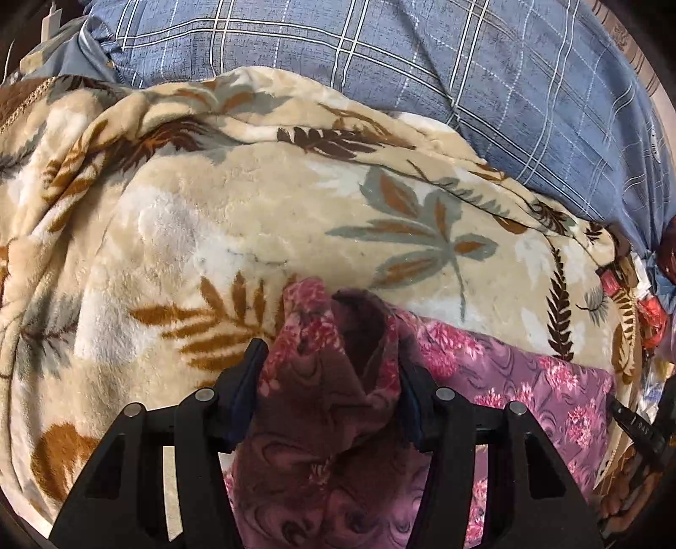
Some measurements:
Of the beige leaf-print blanket at (254, 220) and the blue plaid pillow at (423, 63), nearest the camera position is the beige leaf-print blanket.
By my estimate, the spot at (428, 408) is 7.0 cm from the camera.
The image puts the spot at (430, 406) at a depth of 7.1 cm.
The estimated distance from the beige leaf-print blanket at (254, 220) to the blue plaid pillow at (423, 63) is 26.2 cm.
The distance between the lens and the spot at (408, 68) is 21.4 cm.
